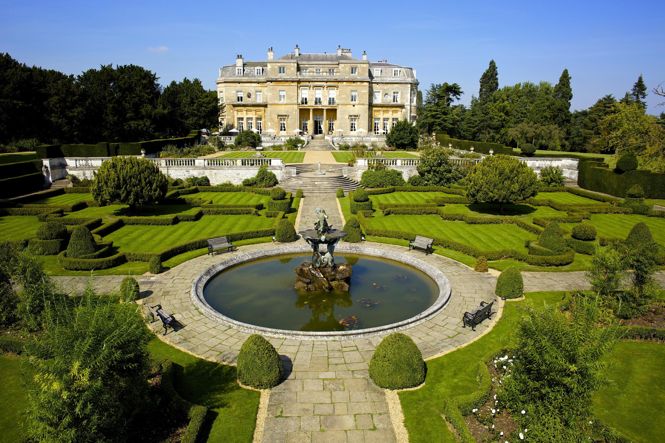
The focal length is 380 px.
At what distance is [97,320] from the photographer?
23.2 feet

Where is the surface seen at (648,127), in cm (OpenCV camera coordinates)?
(3125, -926, 3759)

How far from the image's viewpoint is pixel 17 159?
1658 inches

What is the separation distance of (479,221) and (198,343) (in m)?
21.3

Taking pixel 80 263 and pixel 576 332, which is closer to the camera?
pixel 576 332

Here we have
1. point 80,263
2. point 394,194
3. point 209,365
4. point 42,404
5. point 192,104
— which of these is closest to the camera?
point 42,404

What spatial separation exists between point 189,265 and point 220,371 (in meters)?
9.78

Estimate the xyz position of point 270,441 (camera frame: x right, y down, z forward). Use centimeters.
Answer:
(-144, 511, 881)

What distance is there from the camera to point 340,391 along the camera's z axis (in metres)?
10.5

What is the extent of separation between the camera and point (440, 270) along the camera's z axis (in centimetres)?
1914

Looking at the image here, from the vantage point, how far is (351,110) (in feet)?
229

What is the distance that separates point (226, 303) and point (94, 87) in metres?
48.1

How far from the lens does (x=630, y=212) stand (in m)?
30.0

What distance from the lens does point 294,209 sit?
3098 centimetres

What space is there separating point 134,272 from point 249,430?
12.8m

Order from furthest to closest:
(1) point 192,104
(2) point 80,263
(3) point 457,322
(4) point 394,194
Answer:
1. (1) point 192,104
2. (4) point 394,194
3. (2) point 80,263
4. (3) point 457,322

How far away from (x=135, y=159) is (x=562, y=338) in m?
28.6

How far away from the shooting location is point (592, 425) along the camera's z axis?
25.7ft

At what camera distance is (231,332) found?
533 inches

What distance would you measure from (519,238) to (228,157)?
1385 inches

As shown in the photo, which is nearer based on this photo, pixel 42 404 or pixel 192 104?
pixel 42 404

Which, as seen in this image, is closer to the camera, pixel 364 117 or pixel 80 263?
pixel 80 263

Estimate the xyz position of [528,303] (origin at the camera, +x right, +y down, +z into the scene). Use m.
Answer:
(4.88, 2.06, 9.48)
